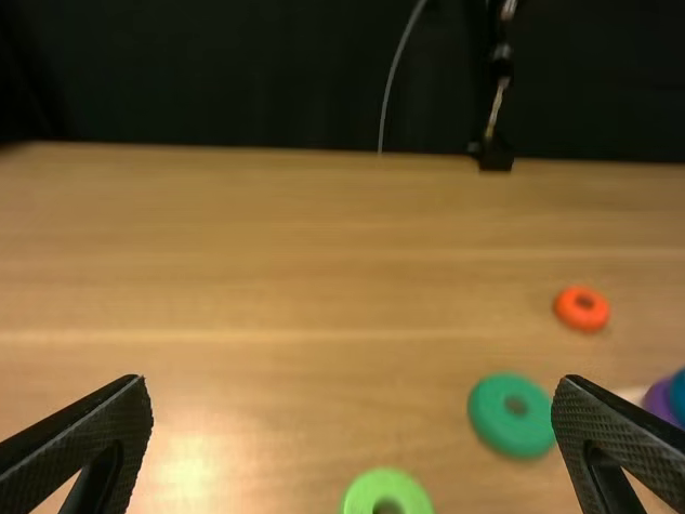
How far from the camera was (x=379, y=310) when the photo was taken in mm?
364

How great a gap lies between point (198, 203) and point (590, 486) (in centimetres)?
46.9

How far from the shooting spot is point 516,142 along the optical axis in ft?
2.416

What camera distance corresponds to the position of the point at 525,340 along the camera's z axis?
0.347 m

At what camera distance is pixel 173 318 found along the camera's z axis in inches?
13.41

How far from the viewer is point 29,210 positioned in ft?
1.465

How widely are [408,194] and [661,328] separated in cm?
29.4

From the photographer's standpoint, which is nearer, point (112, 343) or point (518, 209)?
point (112, 343)

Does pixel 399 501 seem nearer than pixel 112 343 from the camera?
Yes

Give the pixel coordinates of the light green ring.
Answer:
(387, 496)

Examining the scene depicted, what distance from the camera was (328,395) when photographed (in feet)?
0.964

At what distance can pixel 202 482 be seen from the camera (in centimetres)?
24.2

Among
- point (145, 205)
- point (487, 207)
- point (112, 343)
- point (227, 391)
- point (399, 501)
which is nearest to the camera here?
point (399, 501)

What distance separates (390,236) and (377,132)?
30.4 cm

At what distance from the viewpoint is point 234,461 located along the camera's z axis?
253mm

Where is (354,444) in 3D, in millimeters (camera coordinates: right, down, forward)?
(8, 118, 267)

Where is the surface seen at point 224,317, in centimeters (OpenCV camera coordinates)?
(-9.6, 4.9, 34.5)

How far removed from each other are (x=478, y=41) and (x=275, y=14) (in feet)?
0.985
